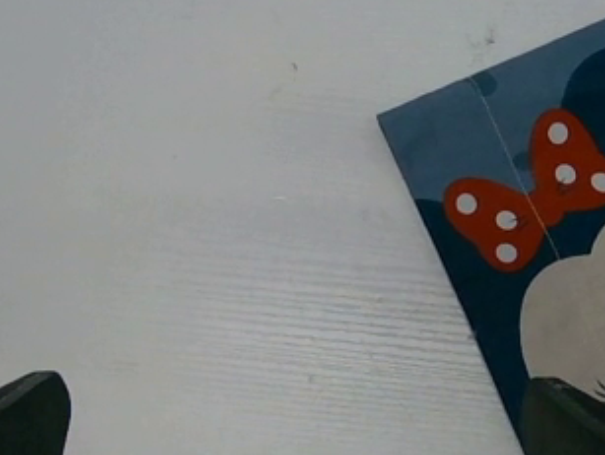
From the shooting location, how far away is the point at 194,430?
0.345 meters

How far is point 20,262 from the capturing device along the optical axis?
379 mm

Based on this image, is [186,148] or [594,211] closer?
[594,211]

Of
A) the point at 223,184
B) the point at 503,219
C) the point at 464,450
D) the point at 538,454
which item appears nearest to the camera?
the point at 538,454

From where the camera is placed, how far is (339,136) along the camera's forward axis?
0.374 m

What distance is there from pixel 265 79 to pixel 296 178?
0.176 ft

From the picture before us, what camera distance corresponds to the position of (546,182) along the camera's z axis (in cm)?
35.3

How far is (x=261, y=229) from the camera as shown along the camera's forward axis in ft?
1.203

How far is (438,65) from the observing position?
37.7 cm

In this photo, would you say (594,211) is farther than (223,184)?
No

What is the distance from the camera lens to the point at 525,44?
374mm

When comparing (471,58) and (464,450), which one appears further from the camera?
(471,58)

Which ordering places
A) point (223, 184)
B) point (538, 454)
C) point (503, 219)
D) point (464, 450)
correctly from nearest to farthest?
1. point (538, 454)
2. point (464, 450)
3. point (503, 219)
4. point (223, 184)

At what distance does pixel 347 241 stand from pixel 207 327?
0.076 meters

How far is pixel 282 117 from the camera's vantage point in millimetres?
381

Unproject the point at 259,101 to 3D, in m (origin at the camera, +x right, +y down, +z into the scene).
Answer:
(-0.021, -0.061, 0.385)

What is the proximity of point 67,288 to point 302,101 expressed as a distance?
145 mm

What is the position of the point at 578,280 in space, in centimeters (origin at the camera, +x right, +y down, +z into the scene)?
(12.2, 2.4, 33.8)

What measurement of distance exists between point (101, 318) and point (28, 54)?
14.7cm

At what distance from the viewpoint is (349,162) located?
0.370m

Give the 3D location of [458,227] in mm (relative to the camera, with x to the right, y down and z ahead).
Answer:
(71, 0, 352)

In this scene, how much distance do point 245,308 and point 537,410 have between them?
0.230 metres

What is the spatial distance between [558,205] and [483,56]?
8.2cm
